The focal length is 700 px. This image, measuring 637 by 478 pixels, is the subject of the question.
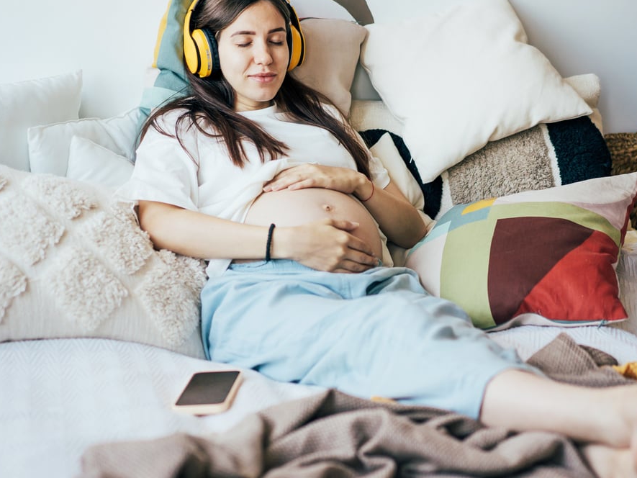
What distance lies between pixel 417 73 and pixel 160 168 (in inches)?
29.0

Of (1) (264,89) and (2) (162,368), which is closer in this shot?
(2) (162,368)

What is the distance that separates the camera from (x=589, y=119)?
72.4 inches

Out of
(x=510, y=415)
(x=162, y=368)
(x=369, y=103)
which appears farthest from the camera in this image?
(x=369, y=103)

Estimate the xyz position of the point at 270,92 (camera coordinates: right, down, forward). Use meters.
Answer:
(-0.11, -0.33, 1.57)

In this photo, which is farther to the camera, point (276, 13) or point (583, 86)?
point (583, 86)

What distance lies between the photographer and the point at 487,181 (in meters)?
1.76

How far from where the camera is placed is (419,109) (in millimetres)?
1778

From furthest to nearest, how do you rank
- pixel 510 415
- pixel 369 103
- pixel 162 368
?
pixel 369 103 → pixel 162 368 → pixel 510 415

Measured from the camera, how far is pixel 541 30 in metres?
2.04

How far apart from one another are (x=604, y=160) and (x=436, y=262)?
66 centimetres

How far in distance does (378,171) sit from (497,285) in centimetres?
48

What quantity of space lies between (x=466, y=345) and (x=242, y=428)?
0.34 m

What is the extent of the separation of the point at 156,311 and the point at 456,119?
2.92ft

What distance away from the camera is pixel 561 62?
6.82 feet

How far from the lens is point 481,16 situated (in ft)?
6.11

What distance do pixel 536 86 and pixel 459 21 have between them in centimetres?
28

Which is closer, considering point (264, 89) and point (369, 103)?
point (264, 89)

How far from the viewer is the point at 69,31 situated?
1.83 meters

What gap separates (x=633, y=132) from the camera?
7.05 feet

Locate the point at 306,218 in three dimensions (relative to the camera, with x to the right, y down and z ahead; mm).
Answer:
(-24, -41, 1403)

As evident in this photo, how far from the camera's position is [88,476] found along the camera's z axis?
84 cm

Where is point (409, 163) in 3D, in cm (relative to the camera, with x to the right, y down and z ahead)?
(24, -20, 181)
